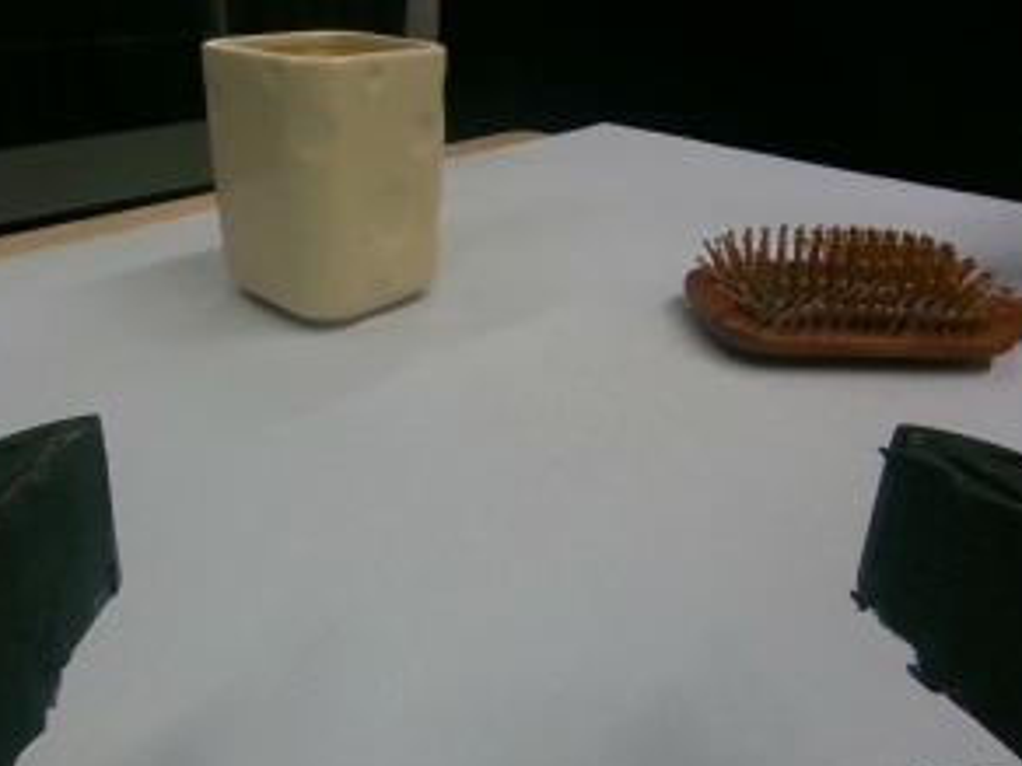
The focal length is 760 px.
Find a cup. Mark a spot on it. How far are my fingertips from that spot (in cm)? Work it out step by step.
Where the fingertips would meet: pixel (485, 464), depth ≈ 11.2 cm
Cup: pixel (327, 166), depth ≈ 29.5 cm
Forward = object depth - fingertip depth = 29.5 - 11.2 = 18.3 cm
Right of the fingertips ≈ -4.4 cm
Down from the fingertips ≈ -10.5 cm
Total distance = √(forward² + right² + down²) = √(18.3² + (-4.4)² + (-10.5)²) = 21.6 cm
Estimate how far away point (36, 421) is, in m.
0.269
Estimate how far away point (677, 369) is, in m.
0.312
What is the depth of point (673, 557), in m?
0.215
